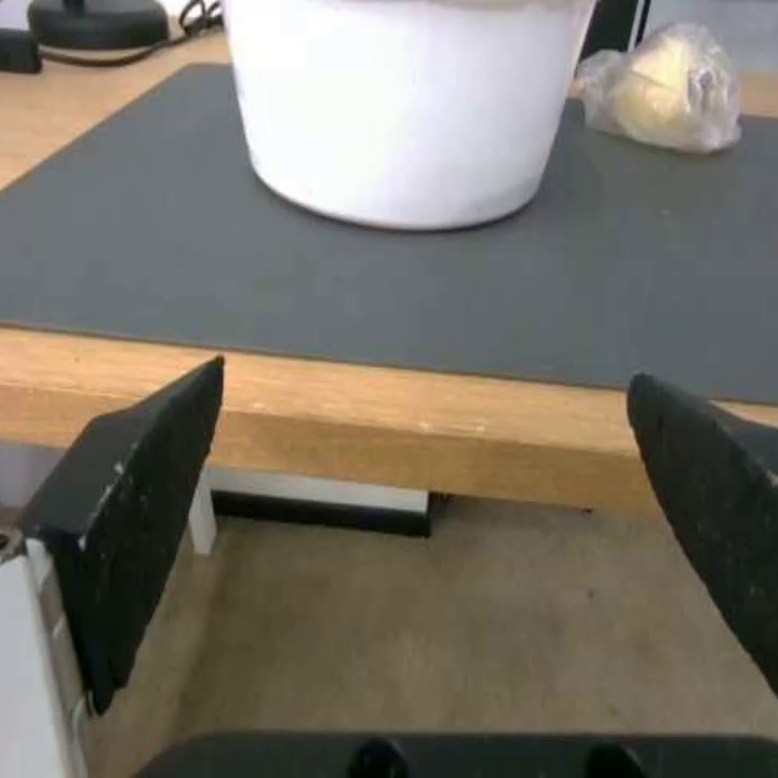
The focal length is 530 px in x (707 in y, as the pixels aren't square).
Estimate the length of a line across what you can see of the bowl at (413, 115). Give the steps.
Actual span ≈ 17.4 cm
Edges: (241, 115), (561, 115)
Span in the image = 561 − 241 = 320 px
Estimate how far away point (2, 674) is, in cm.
6.0
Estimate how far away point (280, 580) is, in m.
1.089
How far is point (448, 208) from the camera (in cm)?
26.6
